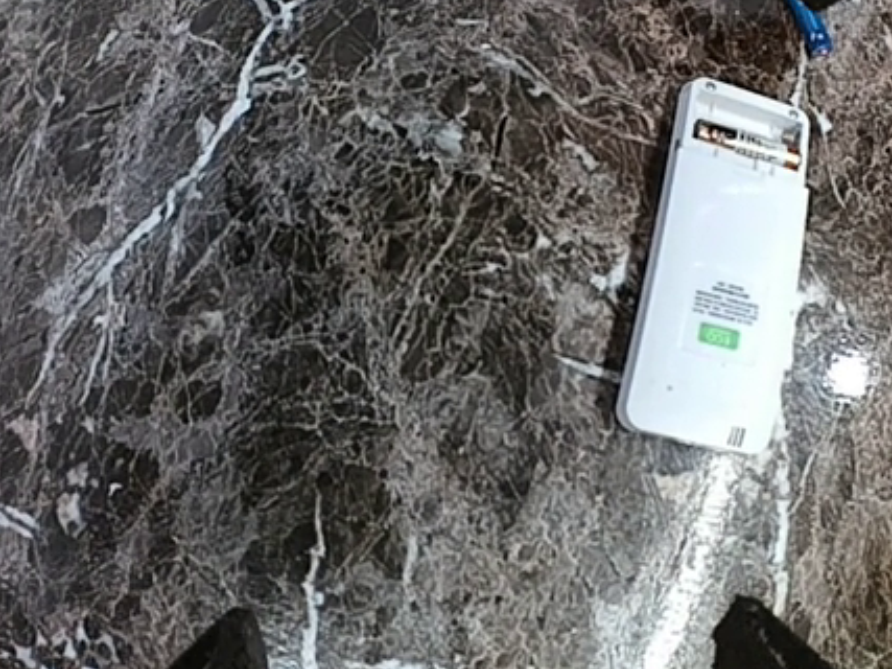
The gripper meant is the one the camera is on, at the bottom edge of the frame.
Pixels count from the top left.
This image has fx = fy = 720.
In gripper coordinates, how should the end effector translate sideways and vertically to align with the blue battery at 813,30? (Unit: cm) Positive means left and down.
[-14.2, -6.7]

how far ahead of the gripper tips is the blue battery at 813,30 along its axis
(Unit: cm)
23.3

